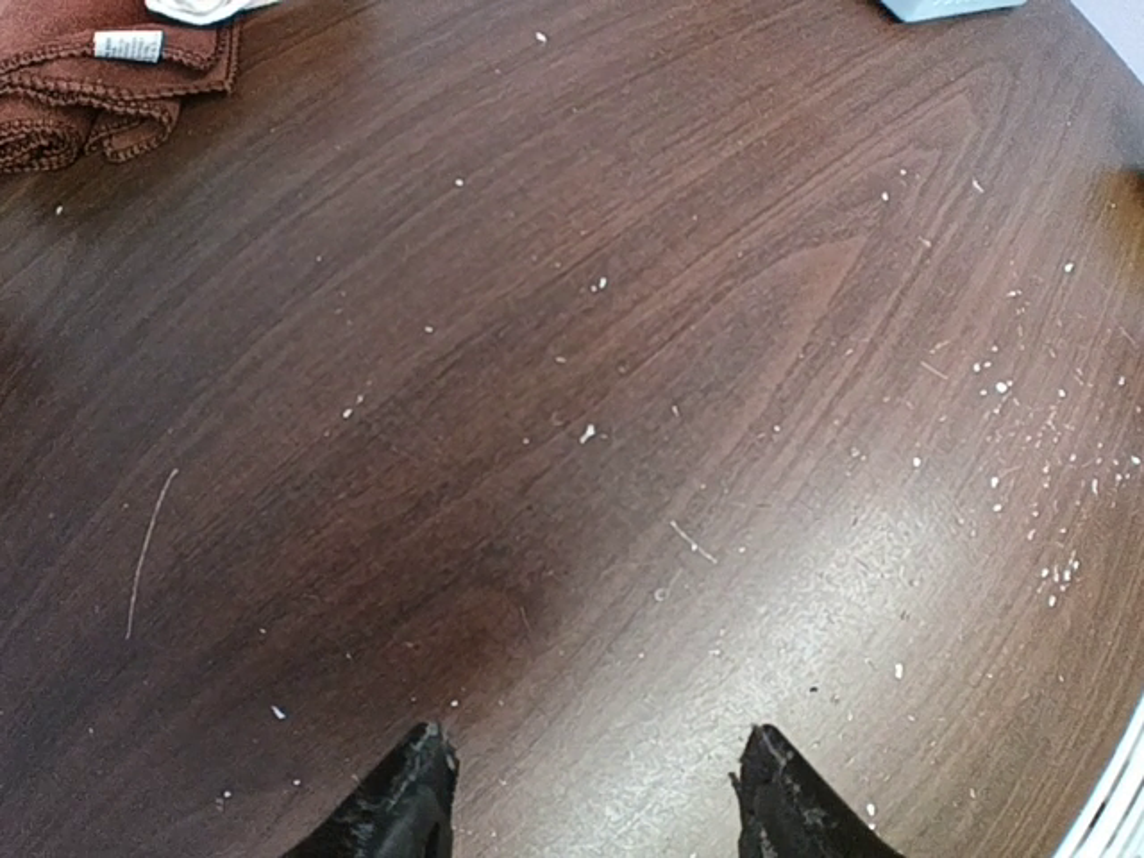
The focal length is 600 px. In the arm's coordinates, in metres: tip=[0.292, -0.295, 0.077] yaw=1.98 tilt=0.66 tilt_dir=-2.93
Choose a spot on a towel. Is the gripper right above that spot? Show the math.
Towel: at (113, 124)
Spot straight below the gripper: (555, 690)
Error right in the picture ≈ -0.175 m
Error up in the picture ≈ 0.183 m
Picture right, in the arm's axes = (cos(yaw), sin(yaw)) = (cos(1.98), sin(1.98)) = (-0.398, 0.917)
Picture up, in the arm's axes = (-sin(yaw), cos(yaw)) = (-0.917, -0.398)
Move = error right · picture right + error up · picture up = -0.175 · (-0.398, 0.917) + 0.183 · (-0.917, -0.398) = (-0.098, -0.233) m
Target = tip + move = (0.292, -0.295) + (-0.098, -0.233) = (0.194, -0.528) m
Distance to move = √((-0.098)² + (-0.233)²) = 0.253 m
Lined up (within 0.02 m)? 0.253 ≥ 0.02, so no
